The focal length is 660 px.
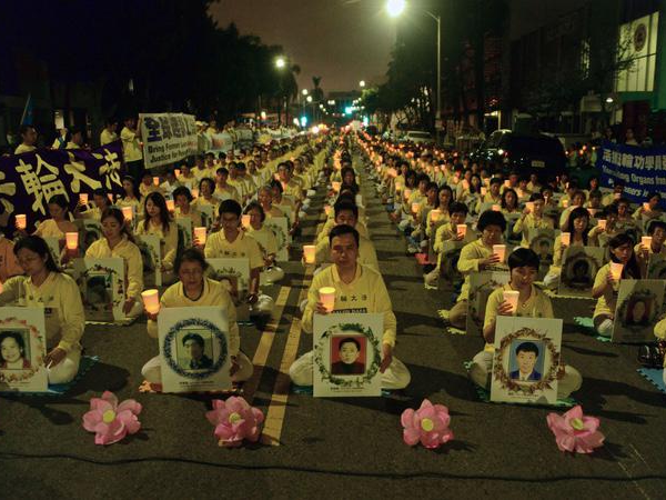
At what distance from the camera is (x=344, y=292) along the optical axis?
5.86 metres

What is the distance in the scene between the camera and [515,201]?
11850 mm

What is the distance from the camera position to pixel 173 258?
946cm

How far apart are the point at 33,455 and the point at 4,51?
29719mm

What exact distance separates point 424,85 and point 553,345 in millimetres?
67447

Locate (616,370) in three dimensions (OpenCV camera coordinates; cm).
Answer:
(279, 119, 648)

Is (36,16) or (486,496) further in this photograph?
(36,16)

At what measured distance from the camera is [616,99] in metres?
37.5

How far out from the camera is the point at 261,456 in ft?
15.6

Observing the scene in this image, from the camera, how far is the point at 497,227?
26.1ft

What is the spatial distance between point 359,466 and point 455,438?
0.86 m

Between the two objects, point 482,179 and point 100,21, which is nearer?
point 482,179

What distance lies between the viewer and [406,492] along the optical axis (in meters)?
4.27

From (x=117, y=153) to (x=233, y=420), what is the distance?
469 inches

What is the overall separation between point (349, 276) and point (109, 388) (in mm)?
2408

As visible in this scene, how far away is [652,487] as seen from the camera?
433 cm

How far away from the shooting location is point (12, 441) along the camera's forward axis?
495cm

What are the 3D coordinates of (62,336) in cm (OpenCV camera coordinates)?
(-239, 76, 587)

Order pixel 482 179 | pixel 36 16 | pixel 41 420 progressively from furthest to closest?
1. pixel 36 16
2. pixel 482 179
3. pixel 41 420

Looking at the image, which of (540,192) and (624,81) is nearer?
(540,192)

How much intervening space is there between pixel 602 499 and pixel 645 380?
7.85 feet

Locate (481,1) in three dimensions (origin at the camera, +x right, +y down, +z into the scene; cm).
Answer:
(1272, -2129, 5659)

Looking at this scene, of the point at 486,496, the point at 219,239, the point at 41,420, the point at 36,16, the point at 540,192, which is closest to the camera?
the point at 486,496
